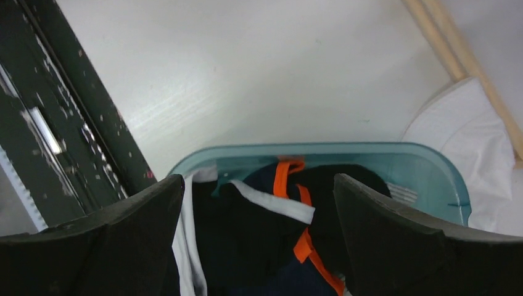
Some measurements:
Query: How far does the hand have to reach forward to get level with the white cloth @ (458,126)?
Result: ~18.0 cm
Query: How far must the arm move sideways so the gripper is aligned with the white cloth @ (458,126)?
Result: Right: 28.2 cm
Query: Give the distance from the end effector fingertips to the teal bin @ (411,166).
Result: ~26.9 cm
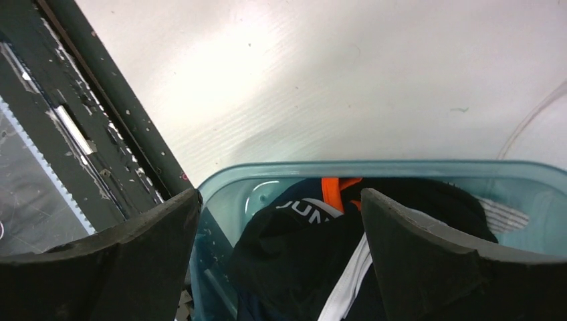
Query: How far does the hand have to reach forward to get level with the teal bin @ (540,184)?
Result: ~4.8 cm
Query: How far must the arm move sideways so the gripper is aligned with the teal bin?
Result: Right: 20.7 cm
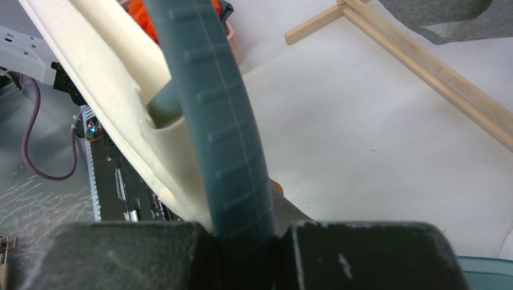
Query: How far must the arm move sideways so the gripper is aligned with the teal bin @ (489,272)?
Result: Right: 22.2 cm
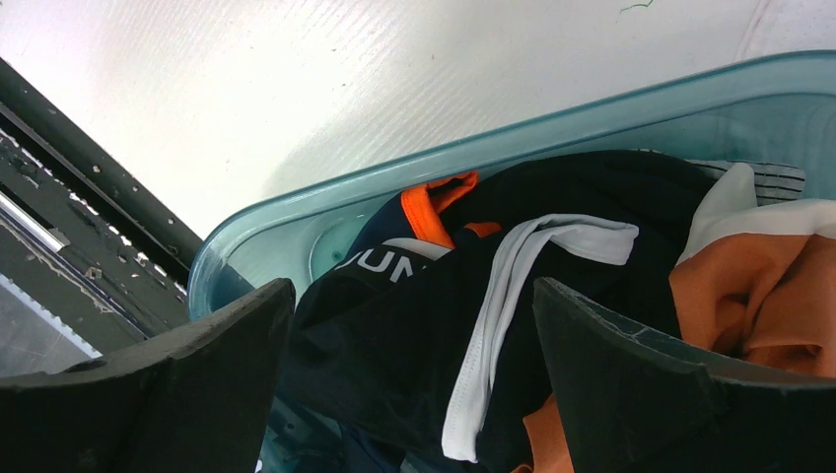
Query: How far must the arm move sideways so the gripper is aligned with the teal bin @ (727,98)?
Result: Right: 12.0 cm
